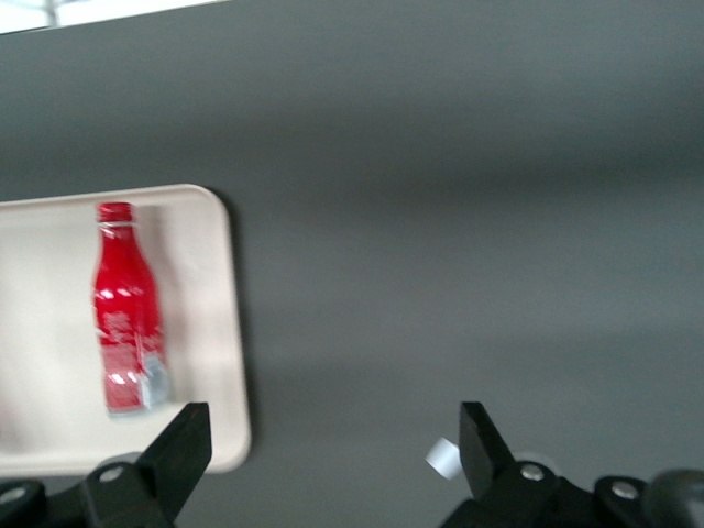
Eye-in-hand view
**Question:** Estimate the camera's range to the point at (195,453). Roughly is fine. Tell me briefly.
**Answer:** 13 centimeters or so.

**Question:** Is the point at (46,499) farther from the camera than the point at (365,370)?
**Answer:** No.

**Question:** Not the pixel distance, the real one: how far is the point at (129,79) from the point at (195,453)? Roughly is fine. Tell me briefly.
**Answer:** 38 centimeters

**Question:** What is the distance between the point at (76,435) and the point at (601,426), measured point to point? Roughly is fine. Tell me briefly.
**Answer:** About 50 centimeters apart.

